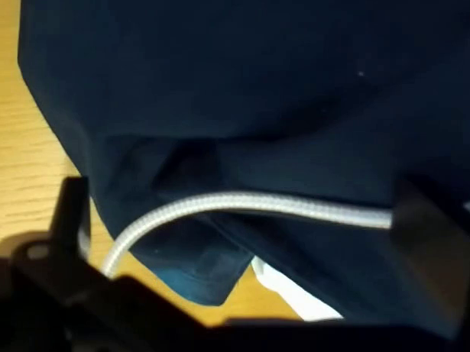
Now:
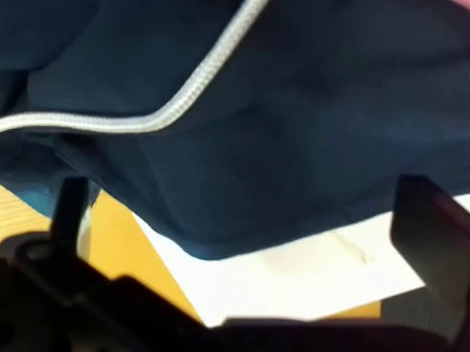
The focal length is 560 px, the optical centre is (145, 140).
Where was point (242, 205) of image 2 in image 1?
out of view
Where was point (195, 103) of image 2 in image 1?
out of view
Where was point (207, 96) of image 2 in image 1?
out of view
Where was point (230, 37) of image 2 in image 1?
out of view
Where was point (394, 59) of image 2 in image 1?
out of view
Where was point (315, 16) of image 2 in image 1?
out of view
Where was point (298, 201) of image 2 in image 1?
out of view
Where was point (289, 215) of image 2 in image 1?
out of view
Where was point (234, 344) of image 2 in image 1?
on the gripper
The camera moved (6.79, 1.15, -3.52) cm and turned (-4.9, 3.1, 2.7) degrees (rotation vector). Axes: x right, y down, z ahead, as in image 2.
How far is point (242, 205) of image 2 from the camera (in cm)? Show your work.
In image 1: out of view, so can't triangulate
Depth by eye ~ 20.9 cm
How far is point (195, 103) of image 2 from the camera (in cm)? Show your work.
In image 1: out of view, so can't triangulate
Depth by eye ~ 18.0 cm
